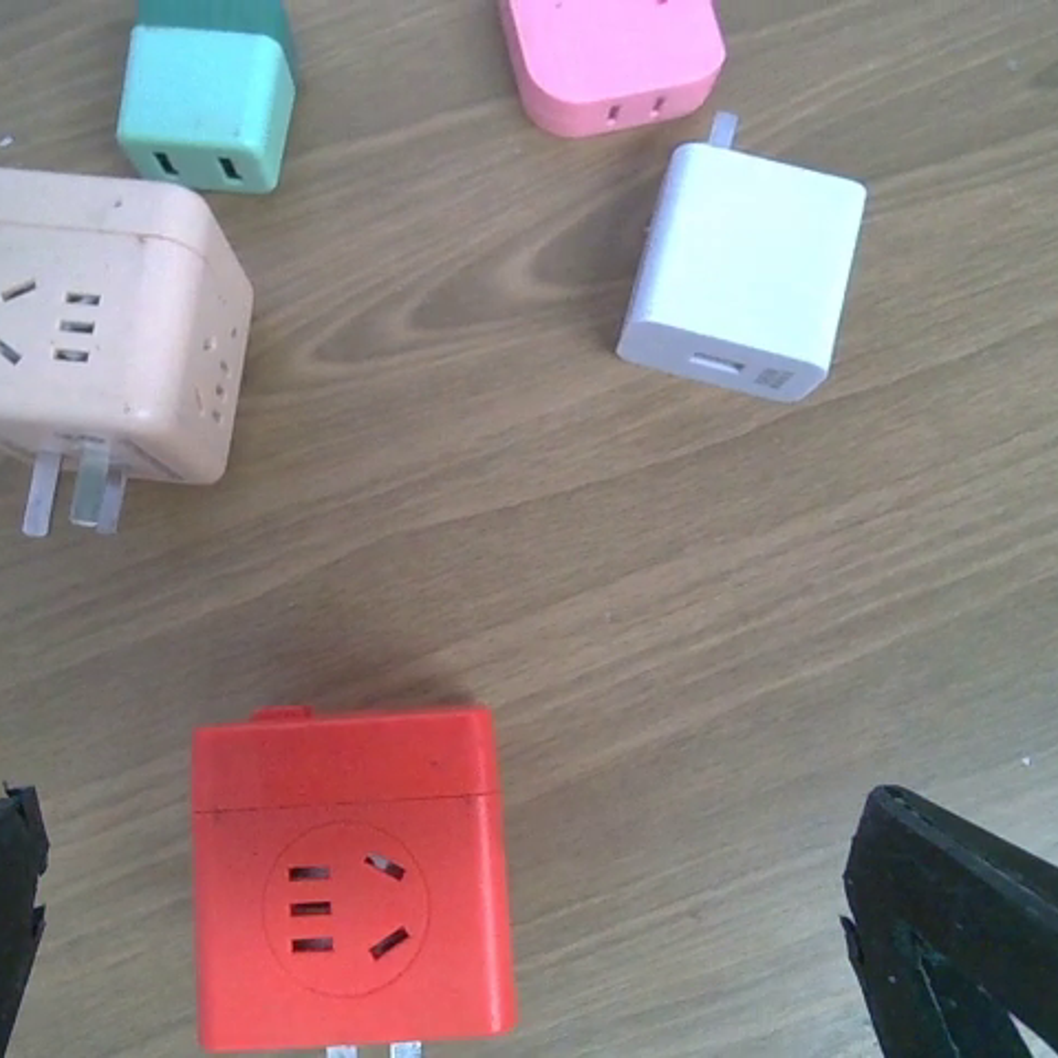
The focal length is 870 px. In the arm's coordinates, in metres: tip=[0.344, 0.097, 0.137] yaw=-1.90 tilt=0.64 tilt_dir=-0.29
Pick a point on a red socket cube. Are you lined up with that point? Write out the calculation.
Red socket cube: pixel (351, 860)
Going straight down, the gripper lands at: (453, 790)
Error right in the image ≈ -0.019 m
Error up in the image ≈ -0.013 m
Image right, in the arm's axes = (cos(yaw), sin(yaw)) = (cos(-1.90), sin(-1.90)) = (-0.323, -0.946)
Image up, in the arm's axes = (-sin(yaw), cos(yaw)) = (0.946, -0.323)
Move = error right * image right + error up * image up = -0.019 * (-0.323, -0.946) + (-0.013) * (0.946, -0.323) = (-0.006, 0.022) m
Target = tip + move = (0.344, 0.097) + (-0.006, 0.022) = (0.338, 0.119) m
Length of the move = sqrt((-0.006)^2 + 0.022^2) = 0.023 m
Lined up (within 0.02 m)? 0.023 >= 0.02, so no
